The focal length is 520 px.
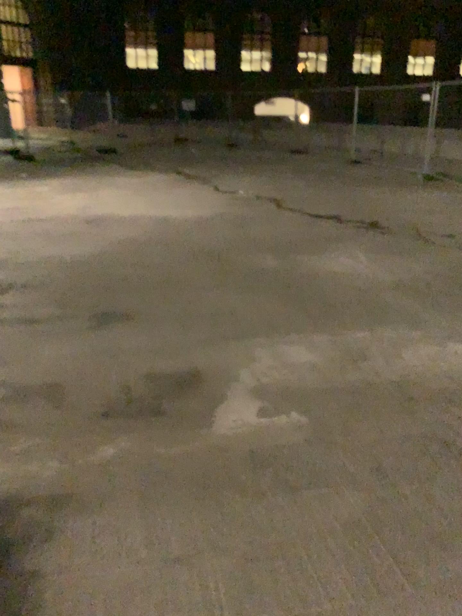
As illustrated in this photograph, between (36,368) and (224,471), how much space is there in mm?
1362

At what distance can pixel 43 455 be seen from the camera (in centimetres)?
213

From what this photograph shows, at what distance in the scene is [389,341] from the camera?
129 inches

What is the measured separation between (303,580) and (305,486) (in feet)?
1.42

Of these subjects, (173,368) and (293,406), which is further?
(173,368)

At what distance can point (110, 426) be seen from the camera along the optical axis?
235 cm

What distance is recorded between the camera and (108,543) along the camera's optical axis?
170 cm

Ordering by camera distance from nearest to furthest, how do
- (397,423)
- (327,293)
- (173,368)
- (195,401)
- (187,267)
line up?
(397,423)
(195,401)
(173,368)
(327,293)
(187,267)

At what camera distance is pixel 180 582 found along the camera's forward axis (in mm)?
1560

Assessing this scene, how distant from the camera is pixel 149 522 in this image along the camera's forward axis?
70.4 inches

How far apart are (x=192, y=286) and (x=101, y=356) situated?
142 cm

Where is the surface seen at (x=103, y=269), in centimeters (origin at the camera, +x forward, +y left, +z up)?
(473, 116, 29)

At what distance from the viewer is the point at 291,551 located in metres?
1.67

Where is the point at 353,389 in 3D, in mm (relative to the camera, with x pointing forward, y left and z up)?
(2691, -646, -463)

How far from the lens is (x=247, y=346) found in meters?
3.19

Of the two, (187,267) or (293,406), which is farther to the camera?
(187,267)

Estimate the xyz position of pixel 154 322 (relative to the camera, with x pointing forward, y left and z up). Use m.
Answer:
(3.53, 0.52, -0.15)

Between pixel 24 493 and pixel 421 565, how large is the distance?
4.59ft

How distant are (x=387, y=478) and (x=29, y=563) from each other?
132 cm

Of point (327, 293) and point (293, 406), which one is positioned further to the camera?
point (327, 293)

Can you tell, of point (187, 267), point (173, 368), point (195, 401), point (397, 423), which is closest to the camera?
point (397, 423)

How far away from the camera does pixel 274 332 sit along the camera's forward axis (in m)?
3.41

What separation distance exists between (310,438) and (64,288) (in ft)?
8.75
